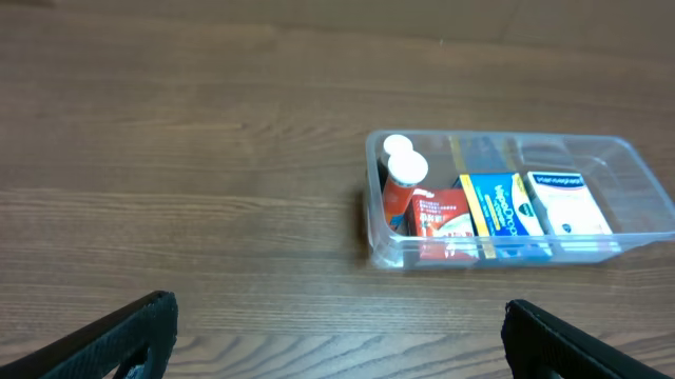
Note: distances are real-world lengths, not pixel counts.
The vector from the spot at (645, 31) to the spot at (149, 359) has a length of 0.93 m.
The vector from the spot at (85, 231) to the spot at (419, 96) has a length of 0.49 m.
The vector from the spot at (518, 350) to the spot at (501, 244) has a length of 0.26 m.
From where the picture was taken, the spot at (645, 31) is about 0.66 m away.
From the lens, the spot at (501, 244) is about 0.33 m away.
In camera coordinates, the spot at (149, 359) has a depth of 0.08 m.
